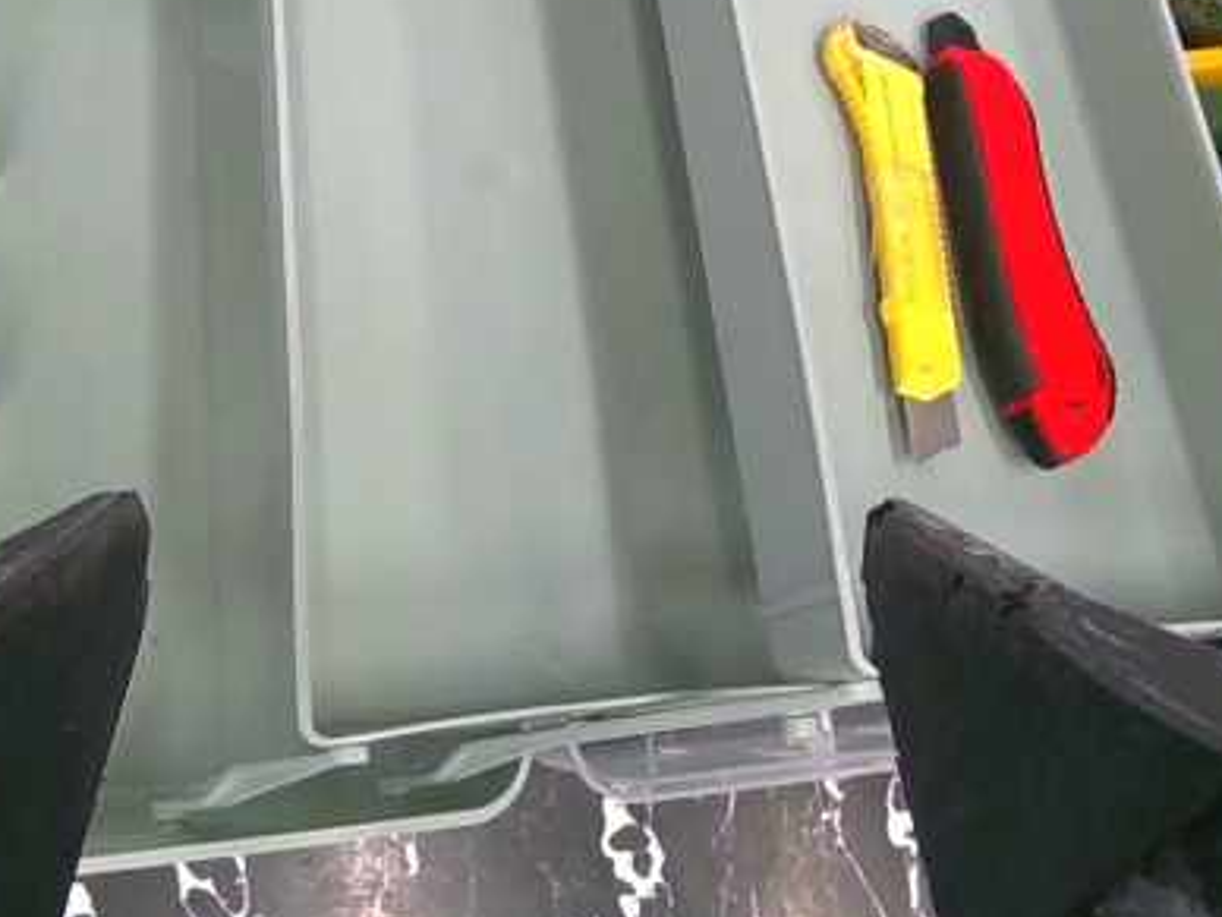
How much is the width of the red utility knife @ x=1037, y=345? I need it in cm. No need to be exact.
Looks like 3 cm.

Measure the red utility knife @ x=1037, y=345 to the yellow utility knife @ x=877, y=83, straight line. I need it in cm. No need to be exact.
The distance is about 10 cm.

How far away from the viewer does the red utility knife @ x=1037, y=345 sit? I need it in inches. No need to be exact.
It's 14 in away.

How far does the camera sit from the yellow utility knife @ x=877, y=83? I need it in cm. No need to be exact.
It's about 39 cm away.

